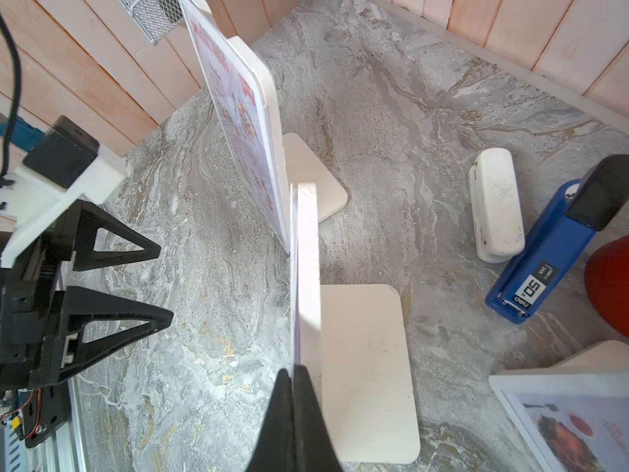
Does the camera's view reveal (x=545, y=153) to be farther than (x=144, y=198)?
No

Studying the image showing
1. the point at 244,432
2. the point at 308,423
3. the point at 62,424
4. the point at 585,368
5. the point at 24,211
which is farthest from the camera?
the point at 62,424

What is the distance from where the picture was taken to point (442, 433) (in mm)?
253

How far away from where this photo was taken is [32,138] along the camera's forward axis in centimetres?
14.7

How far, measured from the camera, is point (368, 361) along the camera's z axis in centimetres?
28.5

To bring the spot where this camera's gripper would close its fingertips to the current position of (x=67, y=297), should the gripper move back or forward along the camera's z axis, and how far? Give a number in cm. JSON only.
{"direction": "forward", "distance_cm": 5.9}

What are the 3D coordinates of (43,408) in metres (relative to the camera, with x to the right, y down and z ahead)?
(-0.391, 0.233, 0.351)

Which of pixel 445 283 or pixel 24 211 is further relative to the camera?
pixel 445 283

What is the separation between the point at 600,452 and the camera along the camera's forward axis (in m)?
0.18

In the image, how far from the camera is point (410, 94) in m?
0.38

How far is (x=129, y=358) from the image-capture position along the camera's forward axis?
1.166ft

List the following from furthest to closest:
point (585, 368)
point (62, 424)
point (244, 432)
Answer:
point (62, 424)
point (244, 432)
point (585, 368)

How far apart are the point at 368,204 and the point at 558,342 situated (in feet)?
0.70

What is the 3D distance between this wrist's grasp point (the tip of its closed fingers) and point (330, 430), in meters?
0.22

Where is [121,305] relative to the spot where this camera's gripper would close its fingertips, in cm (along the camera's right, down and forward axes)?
(-12.7, -0.5, 7.7)

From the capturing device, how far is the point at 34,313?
0.15 m

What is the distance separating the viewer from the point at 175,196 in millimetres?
434

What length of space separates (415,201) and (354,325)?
15.4cm

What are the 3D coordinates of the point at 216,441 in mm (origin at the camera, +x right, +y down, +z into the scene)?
(-113, 219, 295)

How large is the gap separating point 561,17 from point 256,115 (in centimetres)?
37.4

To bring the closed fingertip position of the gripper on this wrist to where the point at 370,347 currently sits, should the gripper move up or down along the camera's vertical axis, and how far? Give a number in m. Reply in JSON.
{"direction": "down", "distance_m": 0.062}

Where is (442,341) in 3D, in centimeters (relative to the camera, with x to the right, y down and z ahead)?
(12.6, 9.8, 27.6)

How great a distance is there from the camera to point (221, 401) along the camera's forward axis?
308mm

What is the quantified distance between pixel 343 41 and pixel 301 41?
81mm

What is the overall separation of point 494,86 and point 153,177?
543 millimetres

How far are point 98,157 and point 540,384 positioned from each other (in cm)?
33.5
